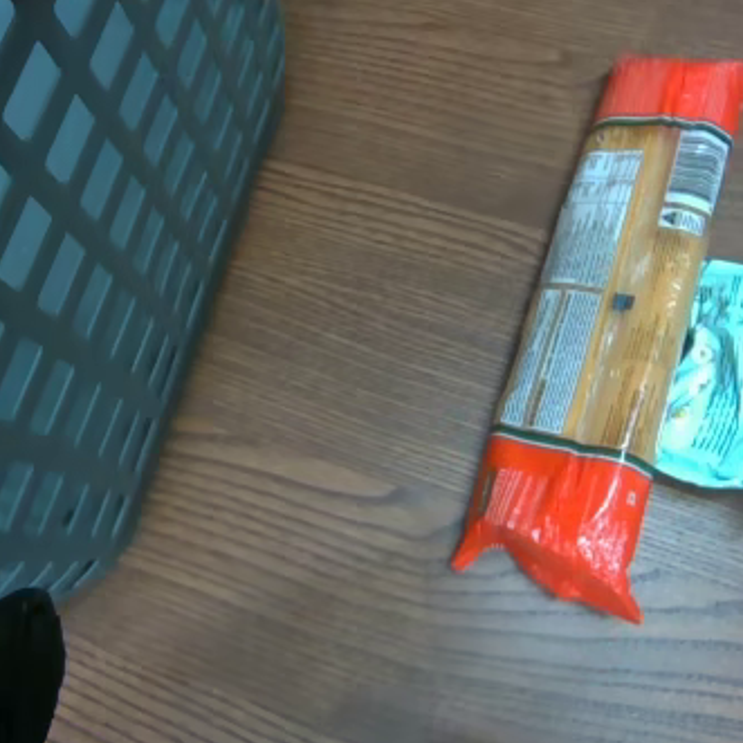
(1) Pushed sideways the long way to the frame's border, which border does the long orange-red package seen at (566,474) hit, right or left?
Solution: left
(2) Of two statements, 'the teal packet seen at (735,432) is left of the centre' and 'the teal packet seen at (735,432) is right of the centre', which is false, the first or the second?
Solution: the first
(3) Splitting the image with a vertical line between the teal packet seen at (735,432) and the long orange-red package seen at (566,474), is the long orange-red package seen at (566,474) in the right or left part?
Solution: left
